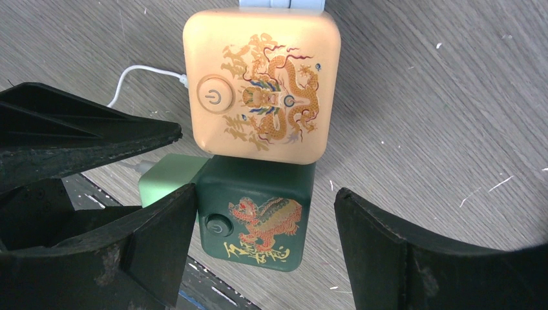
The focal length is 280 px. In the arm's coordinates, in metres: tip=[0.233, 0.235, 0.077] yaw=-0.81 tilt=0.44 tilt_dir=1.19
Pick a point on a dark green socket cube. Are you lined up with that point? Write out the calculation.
Dark green socket cube: at (254, 192)
Going straight down, the gripper lands at: (265, 192)
Error right in the image ≈ -0.001 m
Error up in the image ≈ 0.012 m
Image right, in the arm's axes = (cos(yaw), sin(yaw)) = (cos(-0.81), sin(-0.81)) = (0.689, -0.724)
Image up, in the arm's axes = (-sin(yaw), cos(yaw)) = (0.724, 0.689)
Move = error right · image right + error up · image up = -0.001 · (0.689, -0.724) + 0.012 · (0.724, 0.689) = (0.008, 0.009) m
Goal = tip + move = (0.233, 0.235) + (0.008, 0.009) = (0.241, 0.244) m
Distance to move = √(0.008² + 0.009²) = 0.012 m
Lined up (within 0.02 m)? 0.012 < 0.02, so yes
